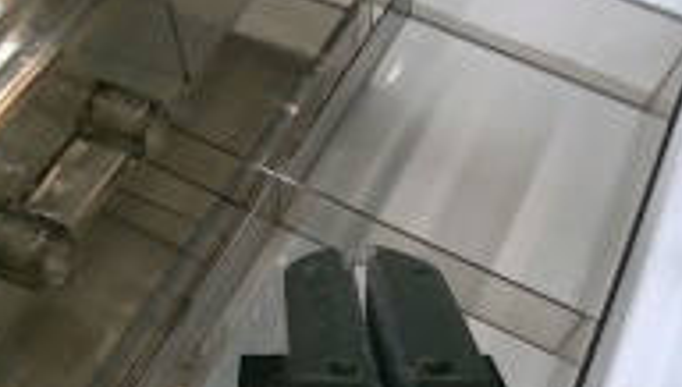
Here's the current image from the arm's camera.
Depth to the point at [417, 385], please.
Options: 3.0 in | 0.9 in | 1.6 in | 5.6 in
3.0 in
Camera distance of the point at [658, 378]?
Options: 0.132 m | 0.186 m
0.186 m
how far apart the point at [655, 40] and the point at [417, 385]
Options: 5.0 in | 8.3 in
8.3 in
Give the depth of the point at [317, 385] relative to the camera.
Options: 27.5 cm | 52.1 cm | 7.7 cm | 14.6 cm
7.7 cm
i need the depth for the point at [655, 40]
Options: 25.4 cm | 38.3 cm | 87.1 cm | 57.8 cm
25.4 cm
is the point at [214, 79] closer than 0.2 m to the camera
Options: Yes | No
No
